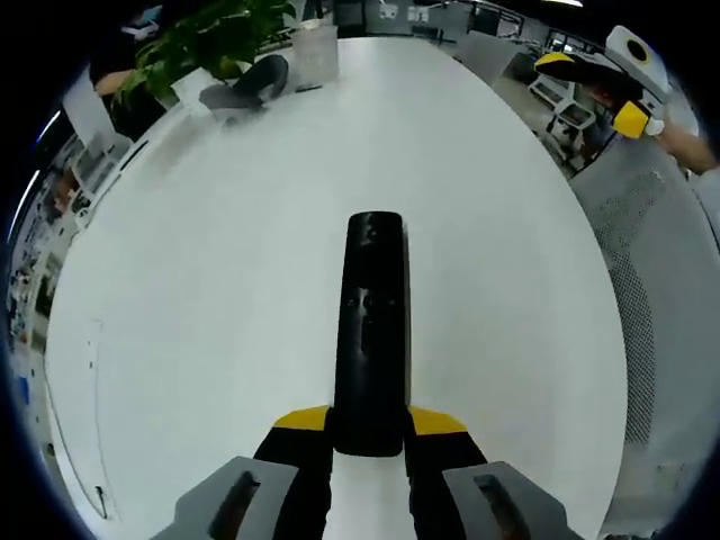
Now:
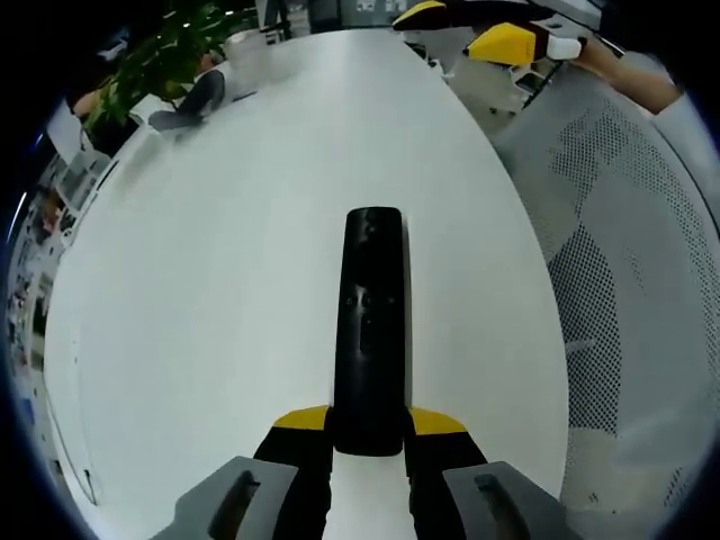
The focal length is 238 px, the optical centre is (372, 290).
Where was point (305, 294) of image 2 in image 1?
[463, 321]
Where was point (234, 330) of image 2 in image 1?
hidden
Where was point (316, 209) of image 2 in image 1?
[456, 231]
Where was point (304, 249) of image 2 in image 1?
[454, 273]
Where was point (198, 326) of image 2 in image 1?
[320, 354]
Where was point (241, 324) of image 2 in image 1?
hidden
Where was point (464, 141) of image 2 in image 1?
[551, 179]
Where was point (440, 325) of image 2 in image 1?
[562, 350]
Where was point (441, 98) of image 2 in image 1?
[519, 128]
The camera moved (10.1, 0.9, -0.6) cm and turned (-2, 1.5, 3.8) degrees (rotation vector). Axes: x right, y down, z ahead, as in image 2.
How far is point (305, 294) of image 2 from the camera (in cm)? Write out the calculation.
Match in image 1: (463, 321)
Lens distortion: small
With the camera's turn undone = (463, 321) rotated by (2, -1.5, -3.8) degrees = (457, 307)
Shift in x = 457 - 305 = 152 px
Pixels from centre = 457 - 372 = 85 px
Depth = (focal length · move right - pixels from centre · move ahead) / shift = (238 · 10.1 - 85 · (-0.6)) / 152 = (2403.8 - (-51)) / 152 = 2454.8 / 152 = 16.2 cm
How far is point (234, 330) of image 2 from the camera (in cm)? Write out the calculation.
Match in image 1: hidden, so can't triangulate
Depth by eye ≈ 14.6 cm
